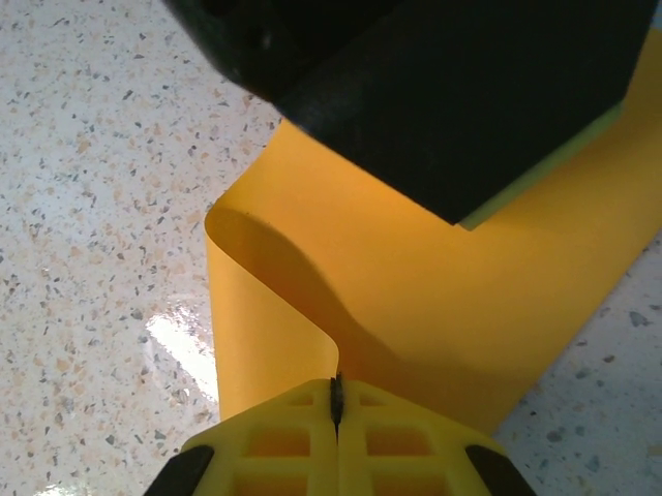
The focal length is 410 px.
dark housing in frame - yes
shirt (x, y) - not in the image
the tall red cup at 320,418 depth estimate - tall red cup not visible
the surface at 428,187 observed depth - 6 cm
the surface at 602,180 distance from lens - 10 cm
